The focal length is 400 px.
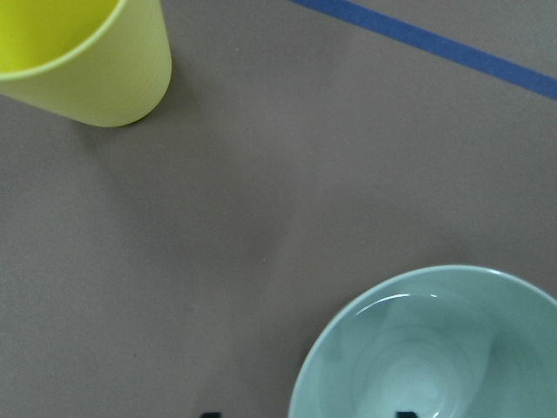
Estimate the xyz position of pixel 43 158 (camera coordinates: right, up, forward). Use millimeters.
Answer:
(-109, 25, 187)

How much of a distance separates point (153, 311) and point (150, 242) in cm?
3.1

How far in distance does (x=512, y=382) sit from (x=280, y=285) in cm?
11.1

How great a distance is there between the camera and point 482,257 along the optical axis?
0.626 feet

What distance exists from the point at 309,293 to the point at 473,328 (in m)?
0.076

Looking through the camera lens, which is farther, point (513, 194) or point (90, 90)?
point (513, 194)

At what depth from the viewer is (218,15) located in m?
0.193

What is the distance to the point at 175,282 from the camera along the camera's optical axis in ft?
0.608

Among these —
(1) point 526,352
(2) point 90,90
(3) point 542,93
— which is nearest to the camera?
(2) point 90,90

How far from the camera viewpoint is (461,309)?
0.601ft

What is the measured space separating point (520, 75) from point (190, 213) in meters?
0.173

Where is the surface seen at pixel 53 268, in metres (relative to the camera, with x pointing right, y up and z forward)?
(-0.103, -0.026, 0.184)

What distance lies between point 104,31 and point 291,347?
145 millimetres

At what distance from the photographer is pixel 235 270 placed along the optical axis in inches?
7.35

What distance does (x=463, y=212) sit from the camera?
0.192 meters

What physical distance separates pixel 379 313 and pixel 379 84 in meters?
0.108

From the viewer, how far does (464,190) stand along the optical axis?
19.2 cm

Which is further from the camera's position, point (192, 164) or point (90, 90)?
point (192, 164)

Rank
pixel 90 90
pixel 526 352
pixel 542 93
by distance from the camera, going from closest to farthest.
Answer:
pixel 90 90 < pixel 526 352 < pixel 542 93

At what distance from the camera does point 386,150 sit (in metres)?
0.192

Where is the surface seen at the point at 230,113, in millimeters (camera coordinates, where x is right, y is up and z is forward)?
(-23, 46, 190)

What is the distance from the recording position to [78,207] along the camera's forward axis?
0.186 metres
